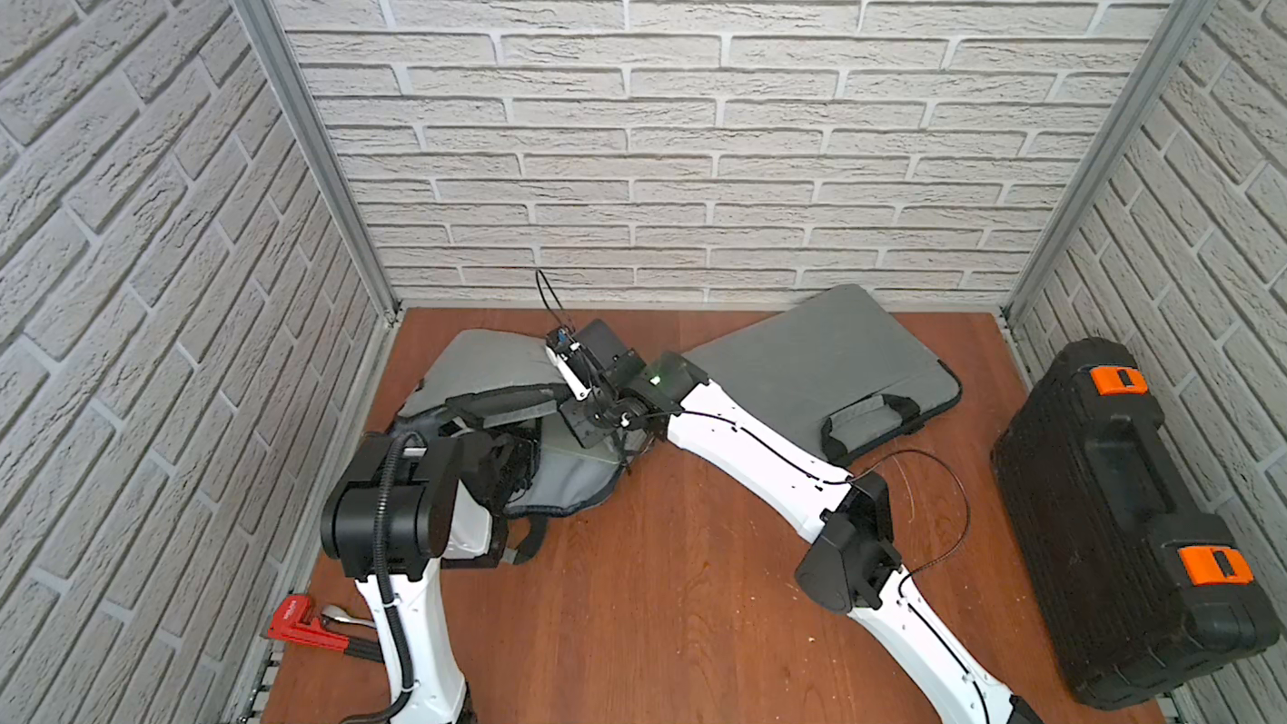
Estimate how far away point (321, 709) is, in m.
0.805
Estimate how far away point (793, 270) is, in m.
1.218
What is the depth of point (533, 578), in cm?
90.3
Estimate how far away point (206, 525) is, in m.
0.787
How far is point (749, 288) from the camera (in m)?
1.245
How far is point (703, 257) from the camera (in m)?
1.191
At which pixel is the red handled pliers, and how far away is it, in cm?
(293, 619), 85.1 cm
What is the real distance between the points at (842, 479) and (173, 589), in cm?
73.8
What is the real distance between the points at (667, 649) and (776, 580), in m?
0.176
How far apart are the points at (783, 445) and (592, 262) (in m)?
0.671
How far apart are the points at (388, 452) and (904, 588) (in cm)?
50.9
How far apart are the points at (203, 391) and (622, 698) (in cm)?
62.0
